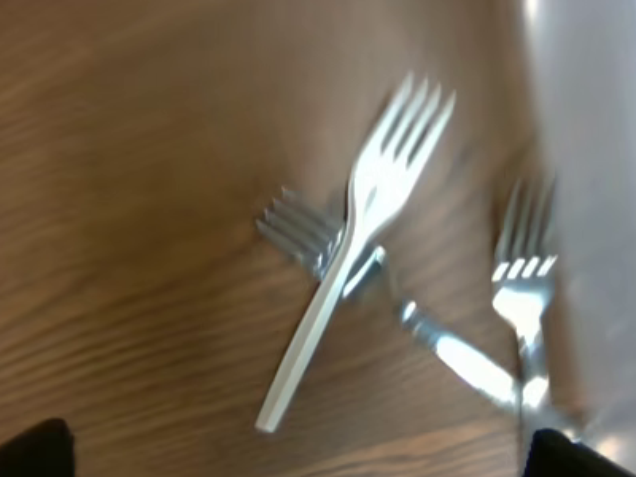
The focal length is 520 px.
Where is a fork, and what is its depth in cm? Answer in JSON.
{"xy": [404, 135], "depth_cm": 22.2}
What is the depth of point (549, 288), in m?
0.232
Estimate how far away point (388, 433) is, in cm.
24.7
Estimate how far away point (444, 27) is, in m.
0.214
